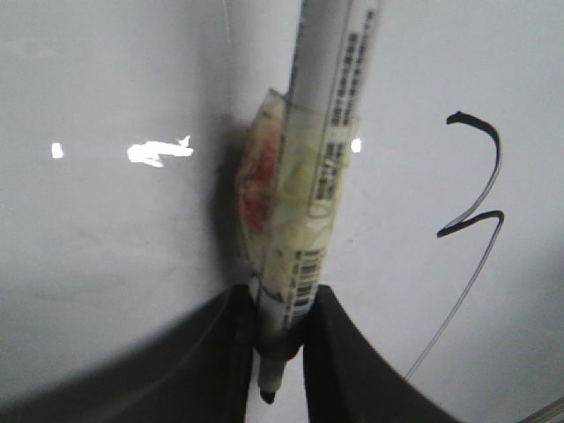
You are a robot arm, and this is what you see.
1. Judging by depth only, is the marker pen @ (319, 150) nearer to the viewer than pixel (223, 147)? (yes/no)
yes
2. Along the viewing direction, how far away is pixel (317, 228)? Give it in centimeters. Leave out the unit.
8.8
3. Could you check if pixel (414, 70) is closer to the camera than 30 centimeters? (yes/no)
yes
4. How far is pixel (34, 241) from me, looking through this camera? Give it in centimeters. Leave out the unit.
9.5
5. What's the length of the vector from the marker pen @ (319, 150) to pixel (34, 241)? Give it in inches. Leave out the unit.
2.6
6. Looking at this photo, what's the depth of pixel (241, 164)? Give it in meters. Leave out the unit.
0.102
